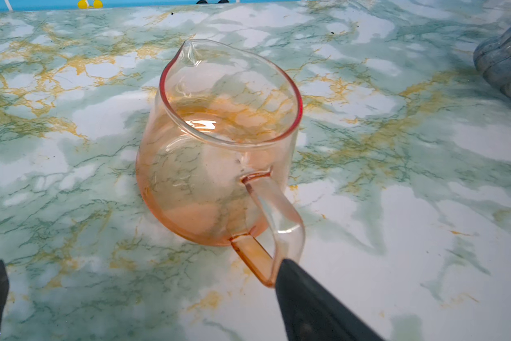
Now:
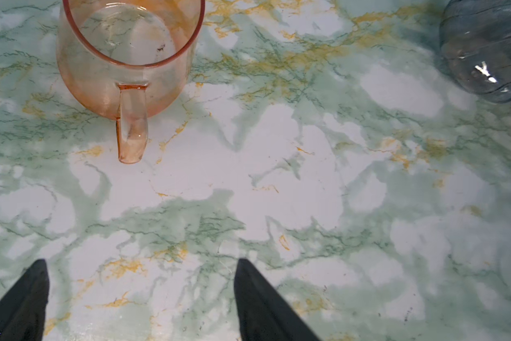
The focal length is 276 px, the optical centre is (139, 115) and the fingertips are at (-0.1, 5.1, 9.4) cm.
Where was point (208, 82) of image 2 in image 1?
[301, 182]
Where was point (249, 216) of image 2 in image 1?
out of view
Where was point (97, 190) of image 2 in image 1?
out of view
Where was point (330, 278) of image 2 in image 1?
out of view
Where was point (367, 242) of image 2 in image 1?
out of view
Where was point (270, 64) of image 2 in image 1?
[353, 149]
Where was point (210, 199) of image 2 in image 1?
[396, 339]
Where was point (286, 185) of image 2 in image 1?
[479, 287]
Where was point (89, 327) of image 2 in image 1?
out of view
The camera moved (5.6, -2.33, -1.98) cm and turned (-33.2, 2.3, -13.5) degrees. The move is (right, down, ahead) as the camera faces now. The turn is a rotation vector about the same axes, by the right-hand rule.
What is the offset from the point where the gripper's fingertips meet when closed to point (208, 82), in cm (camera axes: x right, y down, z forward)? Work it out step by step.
In image 1: (301, 182)
Lens distortion: small
With the camera's turn undone = (301, 182) rotated by (33.2, -2.3, 13.5) degrees = (285, 54)
Parallax in x = 285 - 208 = 77 px
Pixels from centre = 285 - 139 = 146 px
Depth = (focal length · move right - pixels from centre · move ahead) / parallax = (276 · 5.6 - 146 · (-1.98)) / 77 = (1545.6 - (-289.08)) / 77 = 1834.68 / 77 = 23.8 cm
Right of the camera ≈ 6.0 cm
Down from the camera ≈ -2.7 cm
From the fingertips = (right, down, depth) - fingertips = (6.0, -2.7, 23.8) - (-0.1, 5.1, 9.4) = (6.1, -7.8, 14.4) cm
Between the fingers? no
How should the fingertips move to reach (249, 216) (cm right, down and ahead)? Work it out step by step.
In image 1: out of view, so can't triangulate
Estimated depth ≈ 22.1 cm
Right of the camera ≈ 8.9 cm
Down from the camera ≈ 7.6 cm
From the fingertips = (right, down, depth) - fingertips = (8.9, 7.6, 22.1) - (-0.1, 5.1, 9.4) = (9.0, 2.5, 12.7) cm
Between the fingers? no
